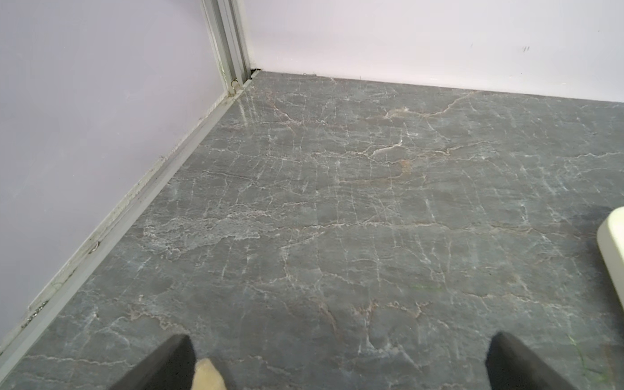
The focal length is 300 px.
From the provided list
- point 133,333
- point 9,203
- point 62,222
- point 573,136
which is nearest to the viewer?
point 133,333

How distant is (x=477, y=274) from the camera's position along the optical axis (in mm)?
205

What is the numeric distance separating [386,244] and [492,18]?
12.12 inches

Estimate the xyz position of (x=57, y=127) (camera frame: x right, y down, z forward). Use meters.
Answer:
(-0.209, -0.053, 0.262)

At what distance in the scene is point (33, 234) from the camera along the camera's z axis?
9.72 inches

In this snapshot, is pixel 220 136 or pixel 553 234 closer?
pixel 553 234

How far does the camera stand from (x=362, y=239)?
9.23 inches

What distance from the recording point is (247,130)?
13.56 inches

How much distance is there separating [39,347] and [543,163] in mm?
413

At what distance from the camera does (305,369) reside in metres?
0.180

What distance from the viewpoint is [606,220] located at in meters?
0.194

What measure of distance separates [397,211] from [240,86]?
294 millimetres

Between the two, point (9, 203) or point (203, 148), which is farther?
point (203, 148)

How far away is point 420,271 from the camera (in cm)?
21.2

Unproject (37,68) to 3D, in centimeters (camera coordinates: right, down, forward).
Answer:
(-21.4, -9.3, 24.8)

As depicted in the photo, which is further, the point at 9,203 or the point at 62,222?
the point at 62,222

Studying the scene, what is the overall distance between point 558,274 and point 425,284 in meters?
0.092

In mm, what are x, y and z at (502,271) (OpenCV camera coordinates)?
(134, 50, 204)

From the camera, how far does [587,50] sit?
1.083 ft

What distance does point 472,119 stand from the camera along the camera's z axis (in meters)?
0.327

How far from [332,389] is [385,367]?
1.28 inches

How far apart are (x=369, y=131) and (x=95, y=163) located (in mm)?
266

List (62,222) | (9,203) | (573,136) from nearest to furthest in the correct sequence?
1. (9,203)
2. (62,222)
3. (573,136)
